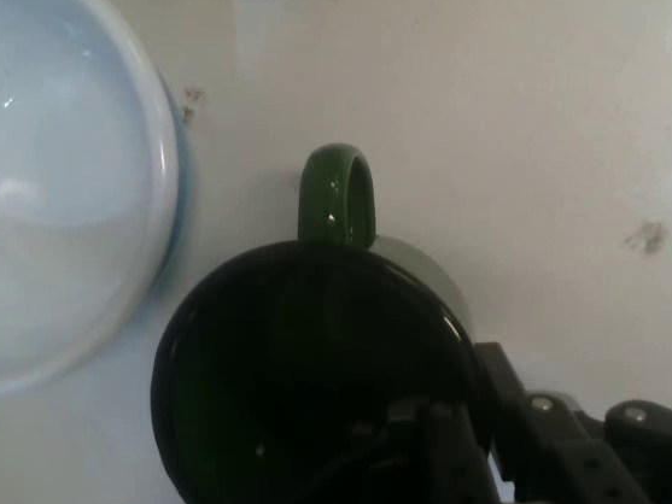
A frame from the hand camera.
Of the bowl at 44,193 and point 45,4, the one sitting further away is the bowl at 44,193.
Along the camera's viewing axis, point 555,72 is 10.0 in out.
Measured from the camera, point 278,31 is 10.7 in away.
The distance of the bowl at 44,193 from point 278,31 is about 4.3 in.
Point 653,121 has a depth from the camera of 9.8 in.
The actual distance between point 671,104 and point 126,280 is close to 7.4 in.
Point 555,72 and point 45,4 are 6.7 in apart.
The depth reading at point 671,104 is 9.8 in.
